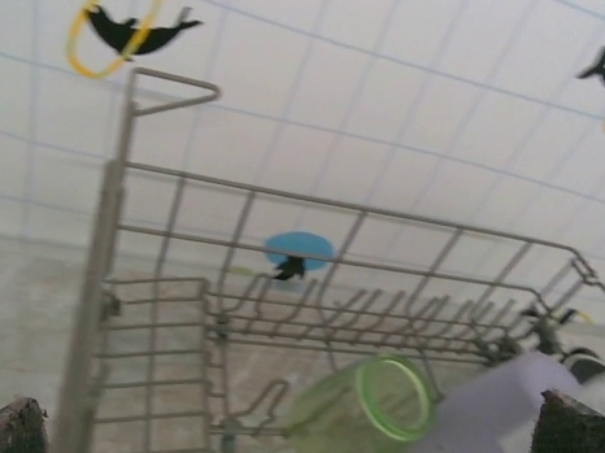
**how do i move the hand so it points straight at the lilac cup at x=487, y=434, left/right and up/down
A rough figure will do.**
Needs 6 in right and 9 in down to point at the lilac cup at x=487, y=434.

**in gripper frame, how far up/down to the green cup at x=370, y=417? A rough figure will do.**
The TCP, moving up or down in the end effector's frame to center on the green cup at x=370, y=417, needs to go 7 in down.

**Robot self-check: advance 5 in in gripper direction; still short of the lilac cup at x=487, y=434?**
yes

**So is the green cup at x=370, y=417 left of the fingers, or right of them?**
Easy: right.

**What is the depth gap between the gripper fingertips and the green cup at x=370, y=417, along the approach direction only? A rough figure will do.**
Around 7 in to go.

